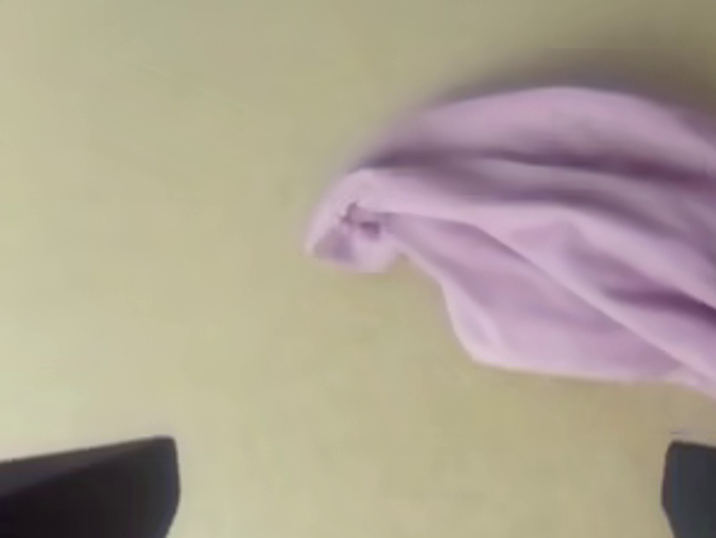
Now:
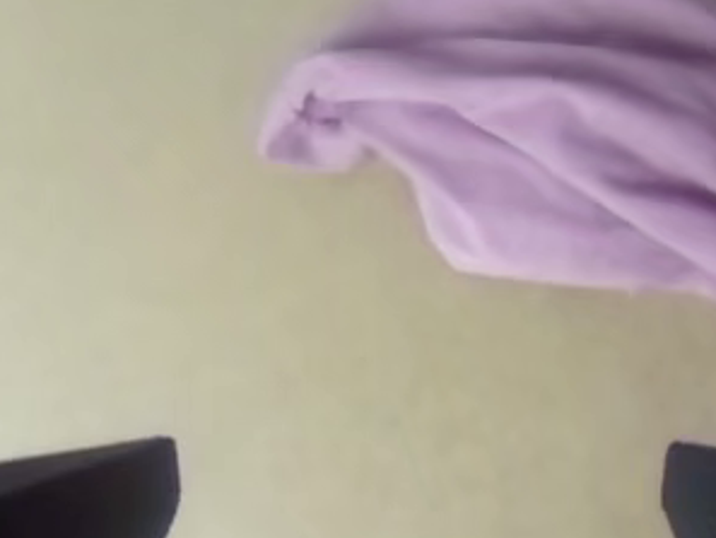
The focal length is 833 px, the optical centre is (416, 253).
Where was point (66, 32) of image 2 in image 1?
[128, 130]
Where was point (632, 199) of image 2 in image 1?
[627, 306]
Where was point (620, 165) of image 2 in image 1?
[618, 277]
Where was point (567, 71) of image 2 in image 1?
[575, 196]
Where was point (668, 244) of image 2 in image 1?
[658, 345]
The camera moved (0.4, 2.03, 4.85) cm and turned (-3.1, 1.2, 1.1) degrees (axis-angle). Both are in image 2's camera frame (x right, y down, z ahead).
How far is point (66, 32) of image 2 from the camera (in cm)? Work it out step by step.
Match in image 1: (128, 130)
Lens distortion: too large to triangulate
Depth by eye ≈ 35.5 cm
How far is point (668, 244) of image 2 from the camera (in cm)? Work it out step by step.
Match in image 1: (658, 345)
Lens distortion: too large to triangulate
Depth by eye ≈ 27.4 cm
